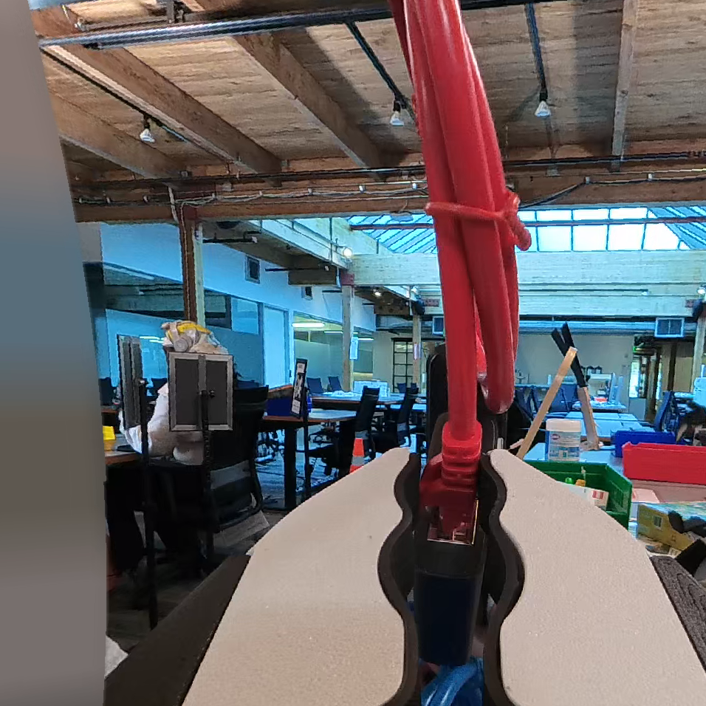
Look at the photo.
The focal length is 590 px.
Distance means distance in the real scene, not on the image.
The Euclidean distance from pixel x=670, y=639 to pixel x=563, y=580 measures 17 mm.
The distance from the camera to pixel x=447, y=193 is 115 mm.
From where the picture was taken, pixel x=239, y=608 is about 82 mm away.
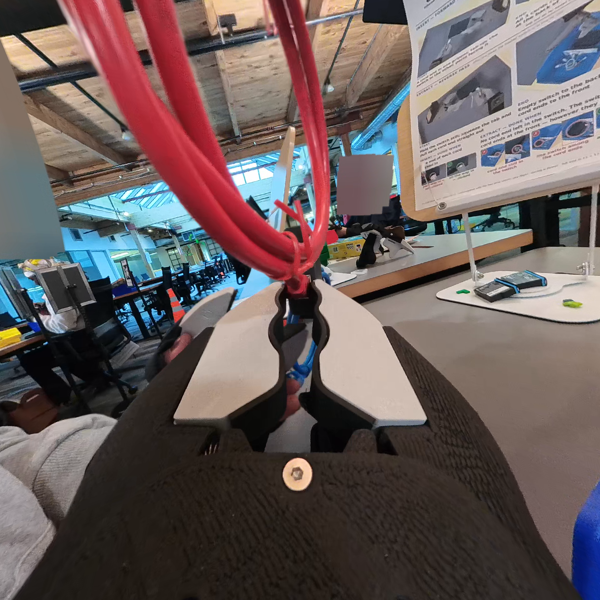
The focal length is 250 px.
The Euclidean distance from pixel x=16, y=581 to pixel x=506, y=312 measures 515 mm.
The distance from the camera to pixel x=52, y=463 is 209 mm.
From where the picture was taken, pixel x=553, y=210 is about 1583 mm away.
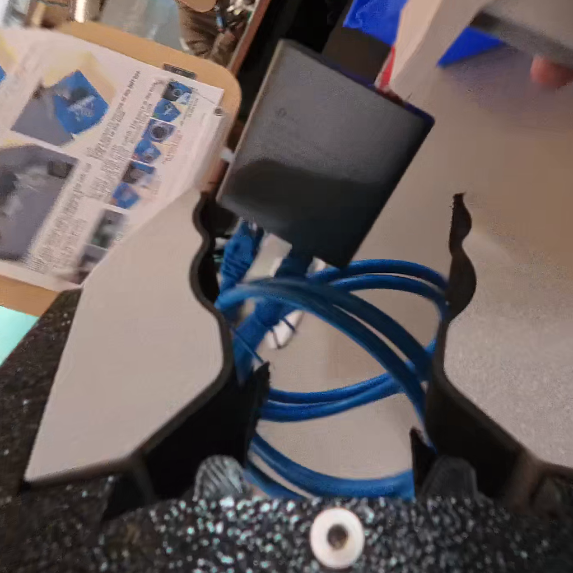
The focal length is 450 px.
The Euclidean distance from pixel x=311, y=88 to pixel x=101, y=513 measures 111 mm.
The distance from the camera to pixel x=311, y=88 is 126 mm.
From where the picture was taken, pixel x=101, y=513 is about 62 mm away.
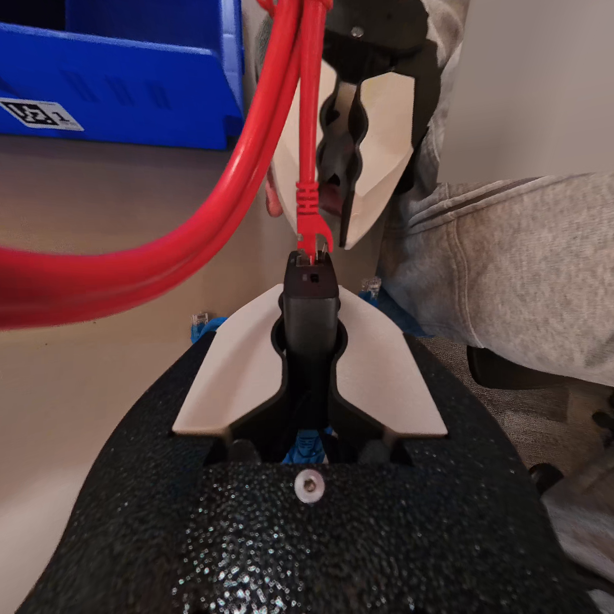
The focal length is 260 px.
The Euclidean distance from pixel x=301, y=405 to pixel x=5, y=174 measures 307 mm.
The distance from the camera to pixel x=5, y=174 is 211 mm.
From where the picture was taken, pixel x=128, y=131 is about 216 mm away.
